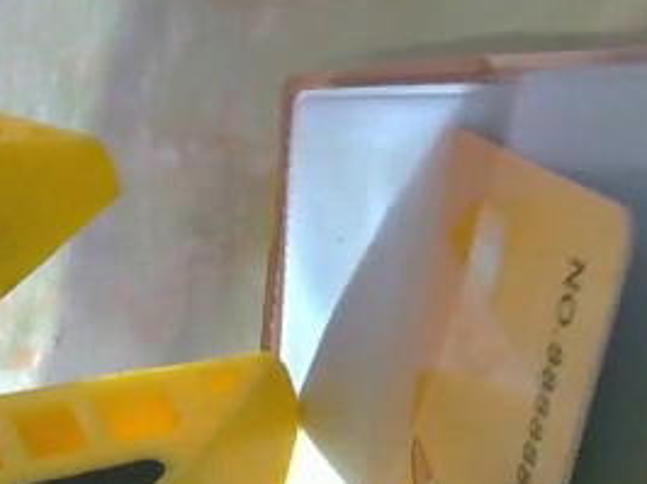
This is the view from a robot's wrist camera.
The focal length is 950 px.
Operator: From where this photo was taken, how far away is point 244,295?
Robot: 19.9 cm
Operator: I want to know how far point 475,409 is from the camera.
Robot: 10.4 cm
Operator: What's the range from the camera to point 207,378?
Robot: 13.9 cm
